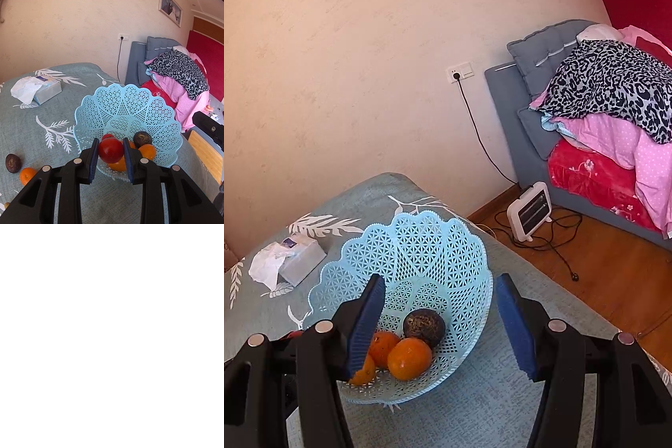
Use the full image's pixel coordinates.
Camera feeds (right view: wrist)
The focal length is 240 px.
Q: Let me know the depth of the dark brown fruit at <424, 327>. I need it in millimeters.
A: approx. 212 mm
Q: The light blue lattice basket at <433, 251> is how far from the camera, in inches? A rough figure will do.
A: approx. 11 in
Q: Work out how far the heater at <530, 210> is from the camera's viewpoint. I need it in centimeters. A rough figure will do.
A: approx. 128 cm
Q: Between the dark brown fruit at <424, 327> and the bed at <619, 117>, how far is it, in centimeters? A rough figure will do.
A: approx. 109 cm
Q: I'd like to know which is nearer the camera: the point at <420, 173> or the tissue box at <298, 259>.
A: the tissue box at <298, 259>
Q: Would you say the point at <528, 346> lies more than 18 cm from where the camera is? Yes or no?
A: no
